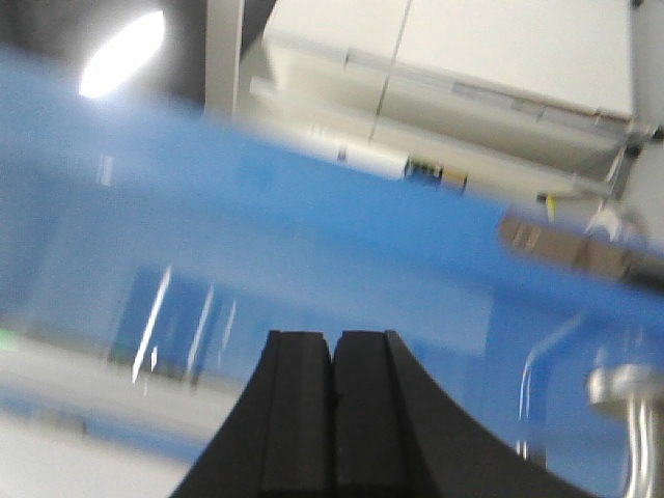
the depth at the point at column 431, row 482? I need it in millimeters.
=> 67 mm
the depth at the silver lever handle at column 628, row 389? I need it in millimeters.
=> 237 mm
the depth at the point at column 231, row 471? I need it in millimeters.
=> 72 mm
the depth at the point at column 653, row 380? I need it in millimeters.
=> 235 mm
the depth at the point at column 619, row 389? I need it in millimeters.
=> 239 mm
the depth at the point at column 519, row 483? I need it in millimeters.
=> 66 mm
